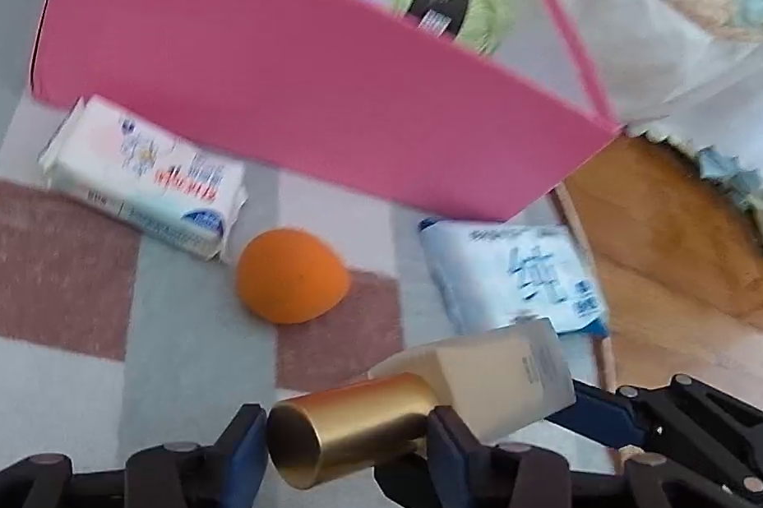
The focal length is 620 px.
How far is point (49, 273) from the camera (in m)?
0.22
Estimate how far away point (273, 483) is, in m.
0.23
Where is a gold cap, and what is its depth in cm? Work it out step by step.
Location: (326, 436)
Edge pixels: (341, 387), (367, 466)
Apparent size = sqrt((367 - 341)**2 + (466 - 387)**2) = 83 px
Physical size ~ 2.0 cm
Distance = focal length * physical size / apparent size = 620 * 2.0 / 83 = 14.9 cm
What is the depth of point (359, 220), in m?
0.32
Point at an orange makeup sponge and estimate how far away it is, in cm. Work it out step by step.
Location: (289, 276)
Edge pixels: (243, 303), (332, 249)
Apparent size = sqrt((332 - 243)**2 + (303 - 249)**2) = 104 px
Physical size ~ 4.3 cm
Distance = focal length * physical size / apparent size = 620 * 4.3 / 104 = 25.6 cm
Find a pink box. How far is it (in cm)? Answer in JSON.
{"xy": [198, 5], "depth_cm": 21.8}
